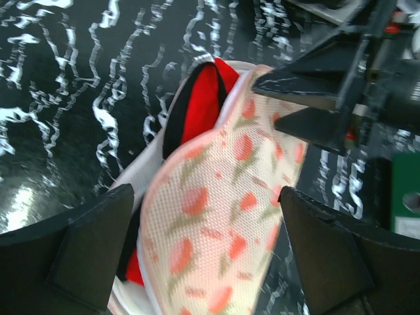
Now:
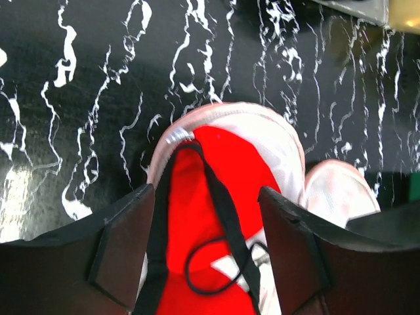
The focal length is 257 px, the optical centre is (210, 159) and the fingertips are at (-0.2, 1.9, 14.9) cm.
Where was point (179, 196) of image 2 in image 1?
[197, 103]
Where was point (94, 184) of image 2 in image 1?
[119, 100]
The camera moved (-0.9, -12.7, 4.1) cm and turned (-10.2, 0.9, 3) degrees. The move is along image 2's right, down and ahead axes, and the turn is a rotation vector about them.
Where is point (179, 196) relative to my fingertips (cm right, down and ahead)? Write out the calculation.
Same point in image 1: (197, 103)
Lens distortion: small
With the camera's turn undone = (197, 103) rotated by (10.2, -0.9, -3) degrees = (188, 53)
Parallax in y = 53 - 196 = -143 px
Pixels from centre = 53 - 159 = -106 px
Depth = (focal length * move down - pixels from centre * move ahead) / parallax = (257 * (-12.7) - (-106) * 4.1) / (-143) = (-3263.9 - (-434.6)) / (-143) = -2829.3 / (-143) = 19.8 cm
Right of the camera = (x - centre x) * depth / focal length = (179 - 210) * 19.8 / 257 = -2.4 cm
Down from the camera = (y - centre y) * depth / focal length = (196 - 159) * 19.8 / 257 = 2.9 cm
Offset = (right, down, depth) - fingertips = (-2.4, 2.9, 19.8) - (-0.2, 1.9, 14.9) = (-2.2, 1.0, 4.9) cm
Would closing now pinch that exact spot? no
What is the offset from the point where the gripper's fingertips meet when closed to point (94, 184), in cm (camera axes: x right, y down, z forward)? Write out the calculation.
Same point in image 1: (119, 100)
Lens distortion: small
With the camera's turn undone = (119, 100) rotated by (10.2, -0.9, -3) degrees = (105, 54)
Parallax in y = 54 - 184 = -130 px
Pixels from centre = 54 - 159 = -105 px
Depth = (focal length * move down - pixels from centre * move ahead) / parallax = (257 * (-12.7) - (-105) * 4.1) / (-130) = (-3263.9 - (-430.5)) / (-130) = -2833.4 / (-130) = 21.8 cm
Right of the camera = (x - centre x) * depth / focal length = (94 - 210) * 21.8 / 257 = -9.8 cm
Down from the camera = (y - centre y) * depth / focal length = (184 - 159) * 21.8 / 257 = 2.1 cm
Offset = (right, down, depth) - fingertips = (-9.8, 2.1, 21.8) - (-0.2, 1.9, 14.9) = (-9.6, 0.2, 6.9) cm
Would closing now pinch that exact spot? no
